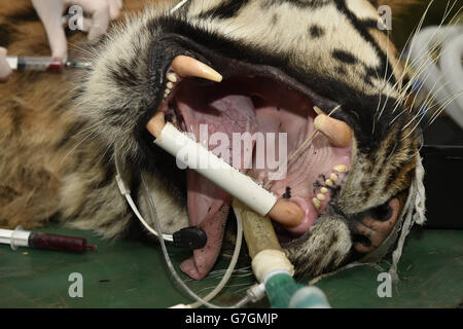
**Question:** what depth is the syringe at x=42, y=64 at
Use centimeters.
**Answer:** 98.4

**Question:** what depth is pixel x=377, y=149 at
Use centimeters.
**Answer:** 84.7

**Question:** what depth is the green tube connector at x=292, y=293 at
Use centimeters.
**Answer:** 70.6

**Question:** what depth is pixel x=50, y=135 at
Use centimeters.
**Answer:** 102.2

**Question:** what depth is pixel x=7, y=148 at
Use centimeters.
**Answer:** 102.0

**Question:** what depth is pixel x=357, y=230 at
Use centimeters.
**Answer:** 87.7

